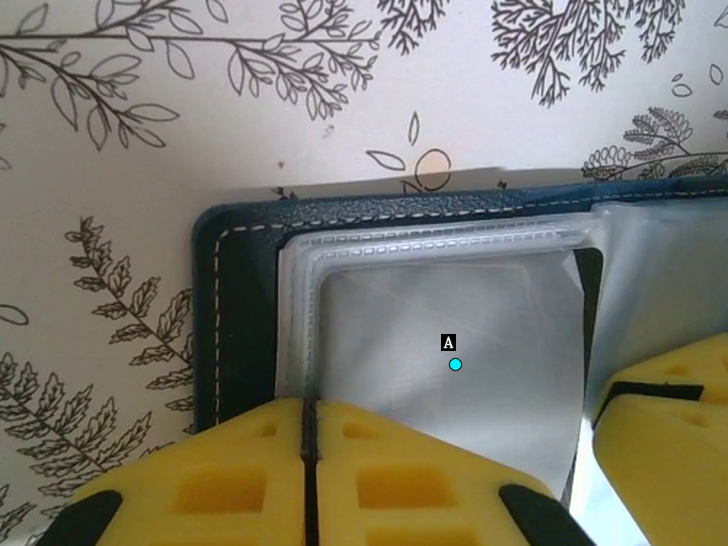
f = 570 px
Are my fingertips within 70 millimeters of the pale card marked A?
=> yep
